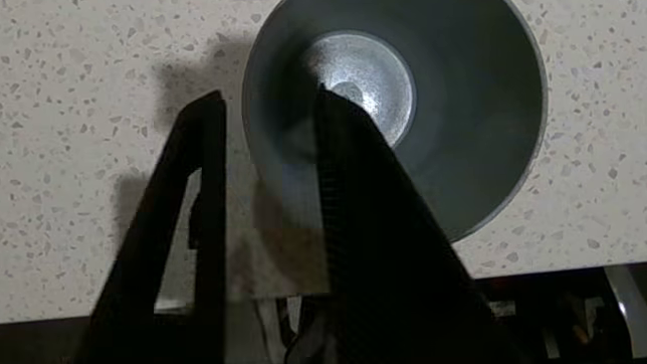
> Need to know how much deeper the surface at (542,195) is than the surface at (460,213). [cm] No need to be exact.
10 cm
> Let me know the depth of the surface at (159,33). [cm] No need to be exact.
27 cm
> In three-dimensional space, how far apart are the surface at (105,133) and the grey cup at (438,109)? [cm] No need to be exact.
14 cm
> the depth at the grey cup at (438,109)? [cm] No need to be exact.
25 cm
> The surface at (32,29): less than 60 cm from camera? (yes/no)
yes
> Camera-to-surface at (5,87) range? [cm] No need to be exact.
26 cm
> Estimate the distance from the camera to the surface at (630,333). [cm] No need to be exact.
90 cm
